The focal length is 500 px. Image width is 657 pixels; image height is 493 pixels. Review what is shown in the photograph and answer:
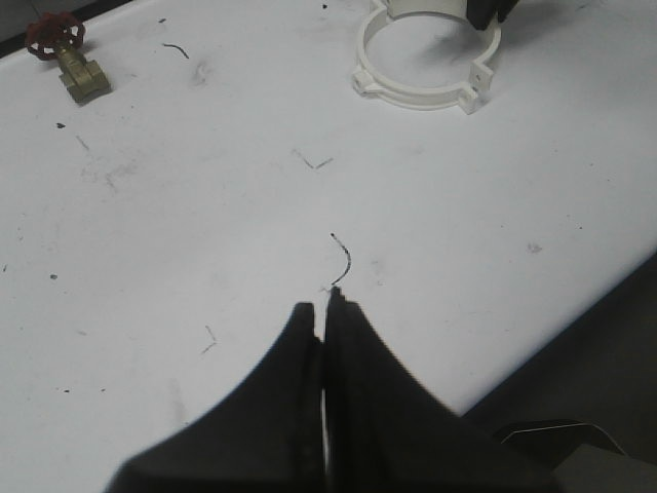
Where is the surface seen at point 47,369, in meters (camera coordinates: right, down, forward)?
(-0.187, 0.097, 0.337)

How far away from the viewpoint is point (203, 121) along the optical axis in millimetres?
438

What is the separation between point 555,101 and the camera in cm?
44.1

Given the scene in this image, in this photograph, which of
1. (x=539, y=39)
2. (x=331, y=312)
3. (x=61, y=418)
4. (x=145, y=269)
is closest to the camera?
(x=331, y=312)

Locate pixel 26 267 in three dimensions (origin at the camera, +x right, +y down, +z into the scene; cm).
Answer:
(-22.3, 3.2, 37.4)

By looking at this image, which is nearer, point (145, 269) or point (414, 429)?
point (414, 429)

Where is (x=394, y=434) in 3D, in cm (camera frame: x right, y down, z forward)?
(0.9, 2.8, 6.6)

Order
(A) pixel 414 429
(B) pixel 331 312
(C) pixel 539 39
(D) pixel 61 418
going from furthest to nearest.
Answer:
(C) pixel 539 39, (D) pixel 61 418, (B) pixel 331 312, (A) pixel 414 429

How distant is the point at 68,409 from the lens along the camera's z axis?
1.064 feet

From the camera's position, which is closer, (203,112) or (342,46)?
(203,112)

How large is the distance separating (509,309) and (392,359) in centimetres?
28.3

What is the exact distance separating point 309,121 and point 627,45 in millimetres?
306

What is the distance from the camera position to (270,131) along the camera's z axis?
0.431 m

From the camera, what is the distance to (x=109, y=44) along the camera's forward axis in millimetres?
485

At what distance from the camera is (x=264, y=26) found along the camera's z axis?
493 mm

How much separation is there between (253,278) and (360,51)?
225mm

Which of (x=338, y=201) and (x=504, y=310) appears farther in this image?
(x=338, y=201)

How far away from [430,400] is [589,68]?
47.1 centimetres

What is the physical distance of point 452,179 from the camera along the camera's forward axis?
40.4 cm

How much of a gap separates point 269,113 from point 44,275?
0.712ft

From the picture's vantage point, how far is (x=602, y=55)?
0.465m

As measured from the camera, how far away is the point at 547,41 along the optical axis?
18.71 inches

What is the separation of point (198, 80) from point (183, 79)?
14 millimetres
